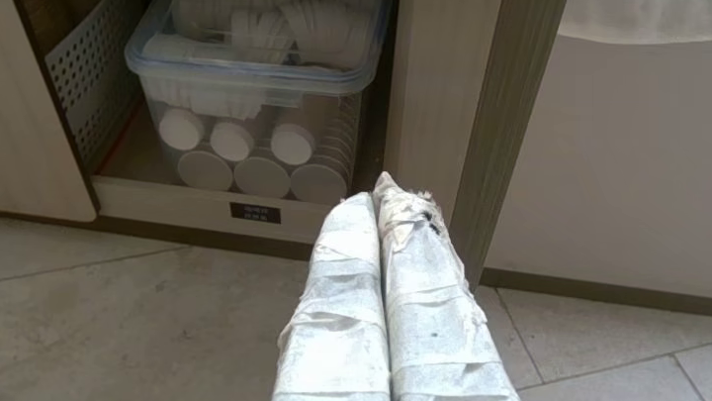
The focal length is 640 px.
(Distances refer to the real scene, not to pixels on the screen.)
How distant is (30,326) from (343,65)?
552 mm

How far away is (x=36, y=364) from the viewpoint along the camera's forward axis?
80.2cm

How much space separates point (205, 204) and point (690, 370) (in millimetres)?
687

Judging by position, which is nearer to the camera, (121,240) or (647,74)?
(647,74)

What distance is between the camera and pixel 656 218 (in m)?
0.796

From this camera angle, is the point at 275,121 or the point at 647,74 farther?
the point at 275,121

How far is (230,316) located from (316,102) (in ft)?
1.056

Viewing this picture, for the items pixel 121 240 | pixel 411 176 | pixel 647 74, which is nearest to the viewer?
pixel 647 74

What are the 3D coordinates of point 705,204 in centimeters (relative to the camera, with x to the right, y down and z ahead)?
(40.9, 0.6, 76.9)

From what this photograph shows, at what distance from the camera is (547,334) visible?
34.70 inches

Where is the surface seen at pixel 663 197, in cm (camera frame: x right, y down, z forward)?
(36.0, -0.3, 77.1)

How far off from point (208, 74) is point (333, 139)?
0.553 ft

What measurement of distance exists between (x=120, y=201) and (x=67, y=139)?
13.7 cm

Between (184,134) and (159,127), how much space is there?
3.4 cm

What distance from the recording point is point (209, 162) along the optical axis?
866 mm

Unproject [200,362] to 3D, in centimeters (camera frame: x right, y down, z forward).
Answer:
(-20.5, 21.2, 81.6)

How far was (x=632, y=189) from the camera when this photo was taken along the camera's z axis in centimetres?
77.1

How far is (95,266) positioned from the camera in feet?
3.007

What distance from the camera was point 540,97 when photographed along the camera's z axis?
2.293 feet

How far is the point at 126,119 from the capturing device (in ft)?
3.356

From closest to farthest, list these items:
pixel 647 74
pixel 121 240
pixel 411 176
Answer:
pixel 647 74
pixel 411 176
pixel 121 240

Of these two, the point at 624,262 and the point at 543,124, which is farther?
the point at 624,262

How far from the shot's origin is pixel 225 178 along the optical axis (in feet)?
2.888
